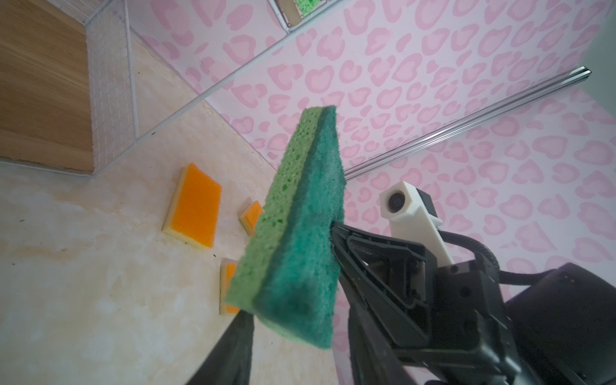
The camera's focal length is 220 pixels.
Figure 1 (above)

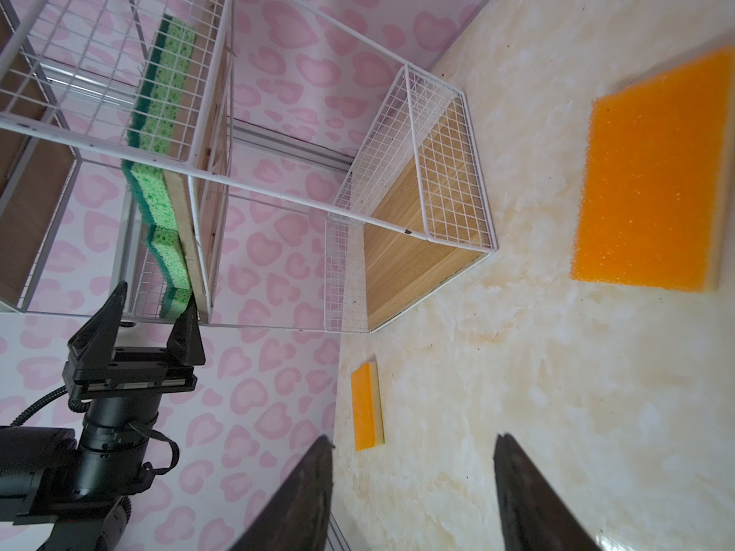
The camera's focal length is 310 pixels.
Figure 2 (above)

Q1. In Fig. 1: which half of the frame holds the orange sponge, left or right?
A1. left

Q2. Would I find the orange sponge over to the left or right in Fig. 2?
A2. right

